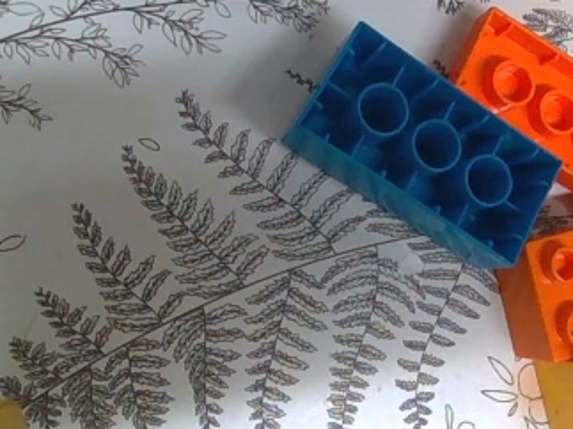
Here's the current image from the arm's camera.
which direction does the long blue studded brick at (384, 124) have to move sideways to be centered in the pic?
left
Is a 6.1in forward movement of the gripper going to overshoot the long blue studded brick at (384, 124) with the fingertips?
yes
